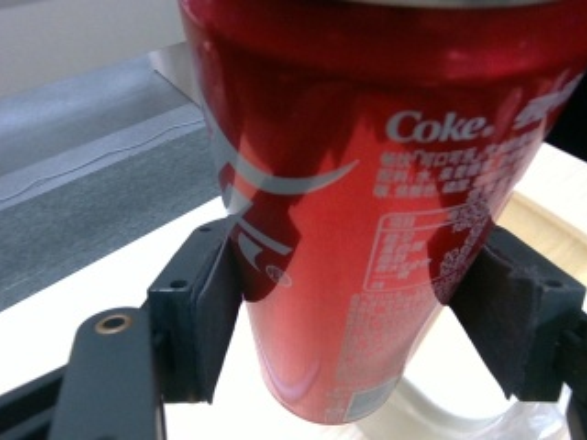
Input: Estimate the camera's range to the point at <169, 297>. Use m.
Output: Roughly 0.069 m
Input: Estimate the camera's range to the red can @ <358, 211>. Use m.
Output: Roughly 0.053 m
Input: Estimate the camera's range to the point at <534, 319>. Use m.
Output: Roughly 0.068 m
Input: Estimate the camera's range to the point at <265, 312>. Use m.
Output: Roughly 0.085 m
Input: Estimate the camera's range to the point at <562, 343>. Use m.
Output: Roughly 0.067 m
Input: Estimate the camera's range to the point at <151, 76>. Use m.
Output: Roughly 2.058 m
